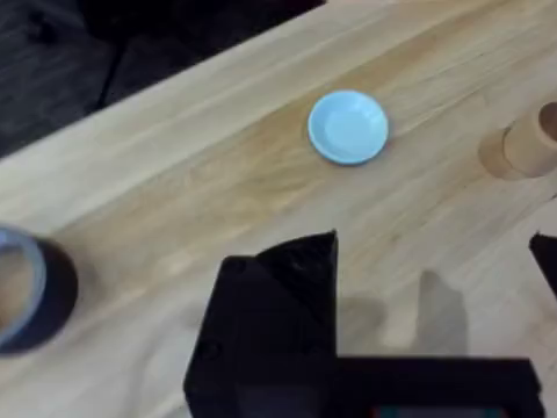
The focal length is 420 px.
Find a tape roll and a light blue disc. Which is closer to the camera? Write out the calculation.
Tape roll: pixel (6, 288), depth ≈ 35.7 cm
Light blue disc: pixel (348, 125), depth ≈ 42.9 cm
Depths: 35.7 < 42.9
Closer: tape roll
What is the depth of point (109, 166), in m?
0.40
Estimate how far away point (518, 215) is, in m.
0.42
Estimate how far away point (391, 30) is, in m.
0.47
